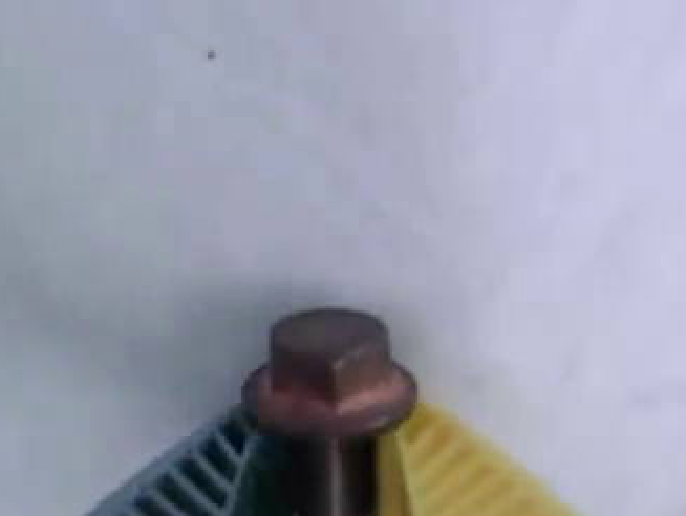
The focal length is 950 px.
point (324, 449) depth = 0.112 meters
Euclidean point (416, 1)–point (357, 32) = 0.008 meters
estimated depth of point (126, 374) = 0.123 meters
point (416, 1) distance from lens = 0.115 meters
